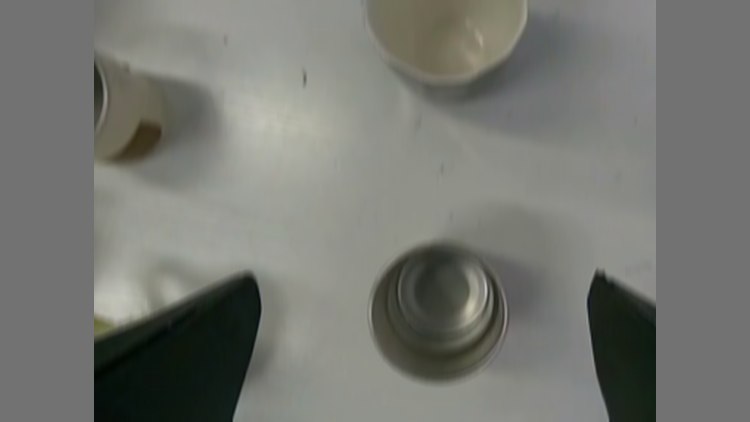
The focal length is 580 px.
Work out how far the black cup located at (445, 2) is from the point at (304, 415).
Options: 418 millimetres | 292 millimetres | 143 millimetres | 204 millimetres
292 millimetres
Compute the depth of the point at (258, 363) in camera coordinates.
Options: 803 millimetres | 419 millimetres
419 millimetres
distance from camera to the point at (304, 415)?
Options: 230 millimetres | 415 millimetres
415 millimetres
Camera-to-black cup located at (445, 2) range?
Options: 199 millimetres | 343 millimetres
343 millimetres
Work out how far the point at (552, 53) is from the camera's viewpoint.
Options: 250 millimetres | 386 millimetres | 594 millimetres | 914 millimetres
386 millimetres
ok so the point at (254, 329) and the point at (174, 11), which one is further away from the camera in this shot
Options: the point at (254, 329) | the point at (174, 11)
the point at (174, 11)
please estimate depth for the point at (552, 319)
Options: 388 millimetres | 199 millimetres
388 millimetres
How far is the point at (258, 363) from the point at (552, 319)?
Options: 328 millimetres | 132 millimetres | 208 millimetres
208 millimetres
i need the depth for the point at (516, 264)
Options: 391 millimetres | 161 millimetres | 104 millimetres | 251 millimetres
391 millimetres
